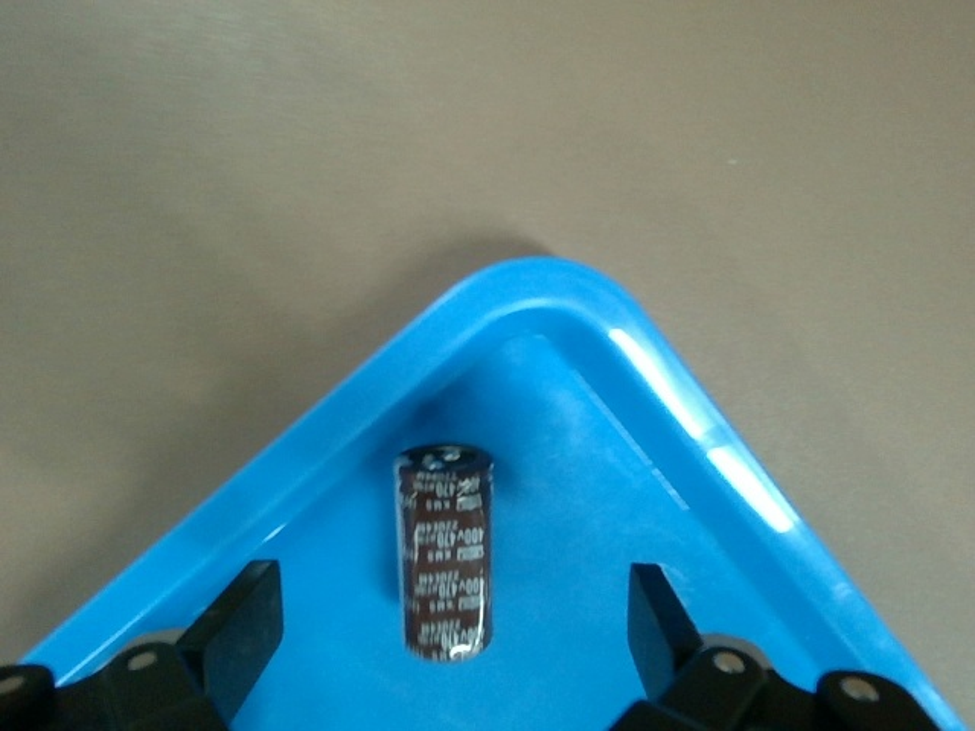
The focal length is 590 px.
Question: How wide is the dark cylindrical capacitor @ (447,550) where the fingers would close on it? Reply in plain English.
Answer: About 2.7 cm, judging by the image.

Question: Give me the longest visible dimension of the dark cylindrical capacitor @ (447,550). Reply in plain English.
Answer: Around 6.5 cm, longest side.

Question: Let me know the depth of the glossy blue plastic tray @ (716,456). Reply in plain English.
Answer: Roughly 17.0 cm from the viewpoint.

